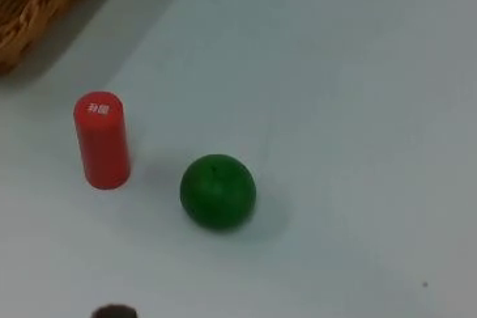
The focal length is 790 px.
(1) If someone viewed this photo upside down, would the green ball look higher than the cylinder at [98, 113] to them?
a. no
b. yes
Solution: b
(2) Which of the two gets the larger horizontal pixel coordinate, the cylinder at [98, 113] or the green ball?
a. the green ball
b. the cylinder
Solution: a
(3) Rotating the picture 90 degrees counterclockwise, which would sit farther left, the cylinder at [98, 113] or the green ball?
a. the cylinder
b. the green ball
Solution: a
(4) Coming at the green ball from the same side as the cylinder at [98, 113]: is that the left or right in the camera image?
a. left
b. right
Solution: a
